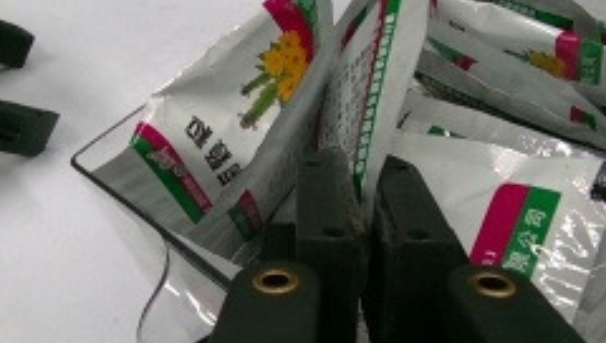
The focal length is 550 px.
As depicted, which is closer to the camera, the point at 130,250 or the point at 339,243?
the point at 339,243

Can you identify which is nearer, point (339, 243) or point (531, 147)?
point (339, 243)

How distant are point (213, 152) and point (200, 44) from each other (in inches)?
8.13

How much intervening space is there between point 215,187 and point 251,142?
0.052 ft

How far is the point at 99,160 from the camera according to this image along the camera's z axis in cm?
12.7

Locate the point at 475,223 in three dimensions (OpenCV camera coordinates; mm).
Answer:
(38, 11, 120)

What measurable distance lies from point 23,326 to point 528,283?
0.200 metres

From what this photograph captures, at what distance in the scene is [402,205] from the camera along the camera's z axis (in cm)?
8.7

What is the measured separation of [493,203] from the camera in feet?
0.398

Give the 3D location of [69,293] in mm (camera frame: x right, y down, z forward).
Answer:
(-93, 49, 219)

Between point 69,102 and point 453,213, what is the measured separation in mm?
245

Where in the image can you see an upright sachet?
[380, 54]

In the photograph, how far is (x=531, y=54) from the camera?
0.170 m

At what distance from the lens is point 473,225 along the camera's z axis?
0.120 meters

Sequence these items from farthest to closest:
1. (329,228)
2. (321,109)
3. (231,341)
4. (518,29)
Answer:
(518,29) > (321,109) > (329,228) > (231,341)

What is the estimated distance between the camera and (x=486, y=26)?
6.98 inches

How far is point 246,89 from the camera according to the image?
147 mm

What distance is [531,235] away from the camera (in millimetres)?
114
